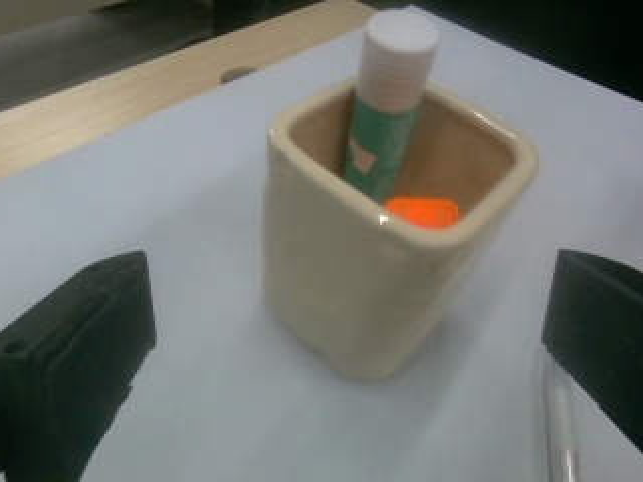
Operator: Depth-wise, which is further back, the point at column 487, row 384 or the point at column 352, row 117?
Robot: the point at column 487, row 384
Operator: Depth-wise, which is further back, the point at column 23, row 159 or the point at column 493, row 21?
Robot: the point at column 493, row 21
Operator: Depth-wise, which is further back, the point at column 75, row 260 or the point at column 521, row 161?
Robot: the point at column 75, row 260
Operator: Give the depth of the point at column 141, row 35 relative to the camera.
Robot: 1748mm
